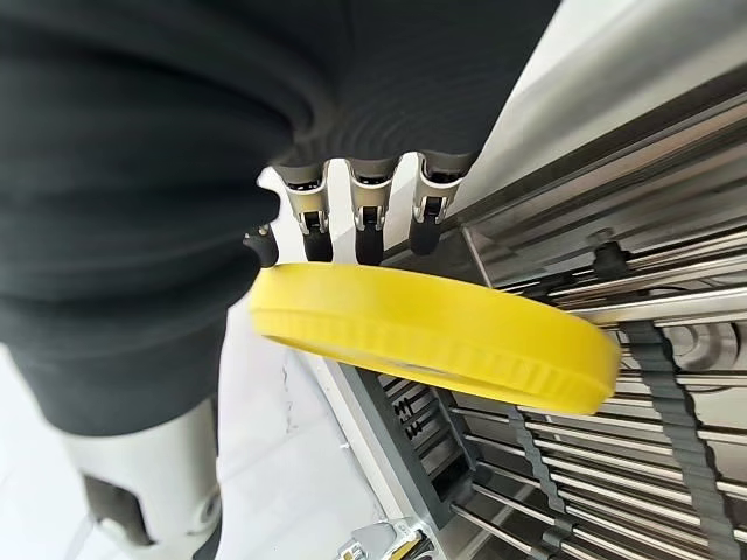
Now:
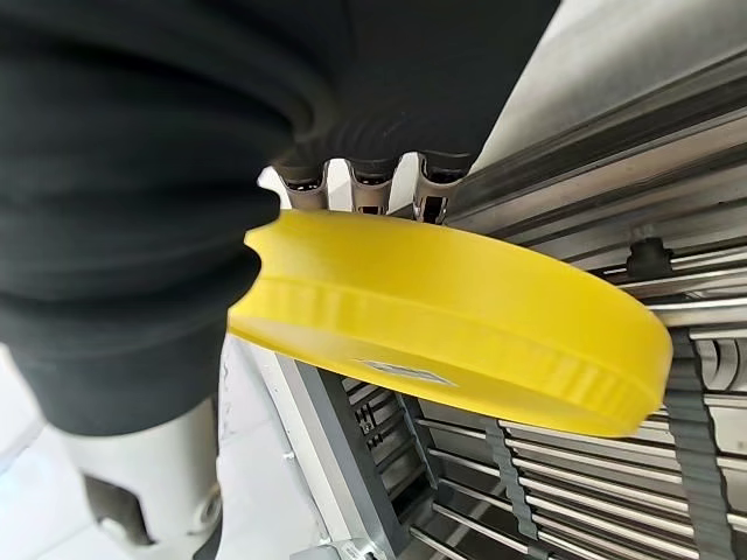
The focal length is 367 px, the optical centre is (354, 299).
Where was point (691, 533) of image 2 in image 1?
[690, 500]
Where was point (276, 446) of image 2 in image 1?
[333, 438]
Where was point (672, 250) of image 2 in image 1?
[630, 251]
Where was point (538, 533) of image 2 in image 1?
[566, 508]
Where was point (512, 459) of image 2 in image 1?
[534, 440]
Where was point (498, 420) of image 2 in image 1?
[517, 406]
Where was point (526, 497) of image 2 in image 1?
[551, 474]
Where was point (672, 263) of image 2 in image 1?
[629, 263]
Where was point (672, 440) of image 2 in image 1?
[659, 416]
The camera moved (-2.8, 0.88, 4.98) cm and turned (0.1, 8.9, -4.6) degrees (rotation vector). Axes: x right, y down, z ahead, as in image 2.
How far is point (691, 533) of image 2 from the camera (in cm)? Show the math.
In image 1: (690, 500)
Lens distortion: small
Corrected for the turn = (690, 500) rotated by (-0.1, -8.9, 4.6) degrees = (583, 500)
Disparity in x = 583 - 691 = -108 px
Pixels from centre = 583 - 354 = 229 px
Depth = (focal length * move right - pixels from centre * move ahead) / disparity = (367 * (-2.8) - 229 * 4.98) / (-108) = (-1027.6 - 1140.42) / (-108) = -2168.02 / (-108) = 20.1 cm
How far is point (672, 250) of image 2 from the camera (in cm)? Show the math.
In image 1: (630, 251)
Lens distortion: small
Corrected for the turn = (630, 251) rotated by (-0.1, -8.9, 4.6) degrees = (552, 274)
Disparity in x = 552 - 672 = -120 px
Pixels from centre = 552 - 354 = 198 px
Depth = (focal length * move right - pixels from centre * move ahead) / disparity = (367 * (-2.8) - 198 * 4.98) / (-120) = (-1027.6 - 986.04) / (-120) = -2013.64 / (-120) = 16.8 cm
